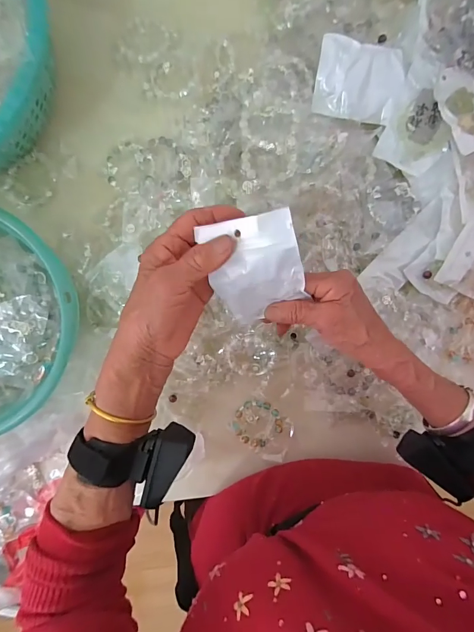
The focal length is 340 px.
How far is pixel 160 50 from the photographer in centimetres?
40.5

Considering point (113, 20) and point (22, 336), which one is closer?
point (22, 336)

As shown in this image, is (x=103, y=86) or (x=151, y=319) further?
(x=103, y=86)

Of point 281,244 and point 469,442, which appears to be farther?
point 469,442

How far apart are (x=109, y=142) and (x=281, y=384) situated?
1.184 ft

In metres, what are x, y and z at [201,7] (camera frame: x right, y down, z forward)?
(-0.041, -0.365, 0.408)

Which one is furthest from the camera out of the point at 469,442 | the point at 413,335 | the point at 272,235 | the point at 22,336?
the point at 413,335

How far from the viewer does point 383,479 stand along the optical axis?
0.384 m

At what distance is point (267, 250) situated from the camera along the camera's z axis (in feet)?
0.835

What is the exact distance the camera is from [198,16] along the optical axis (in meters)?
0.408

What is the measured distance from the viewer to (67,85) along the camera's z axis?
415 mm

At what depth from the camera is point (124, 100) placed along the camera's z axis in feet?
1.366

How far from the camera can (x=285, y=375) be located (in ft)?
1.375

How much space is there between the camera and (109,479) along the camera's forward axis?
25.9 cm

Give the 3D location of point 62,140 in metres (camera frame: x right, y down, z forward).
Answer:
(-0.209, -0.210, 0.417)

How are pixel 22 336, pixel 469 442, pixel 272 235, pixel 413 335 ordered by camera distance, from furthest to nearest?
1. pixel 413 335
2. pixel 22 336
3. pixel 469 442
4. pixel 272 235

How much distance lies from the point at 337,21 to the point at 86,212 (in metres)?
0.364

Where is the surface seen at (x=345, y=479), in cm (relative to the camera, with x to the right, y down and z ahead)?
(12.5, 18.9, 38.8)

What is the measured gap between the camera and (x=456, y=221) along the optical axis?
0.383m

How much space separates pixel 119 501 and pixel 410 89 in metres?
0.513

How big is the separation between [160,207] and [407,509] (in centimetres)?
37.5

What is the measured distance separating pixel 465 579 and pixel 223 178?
386 millimetres

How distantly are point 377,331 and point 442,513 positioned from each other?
0.480 feet
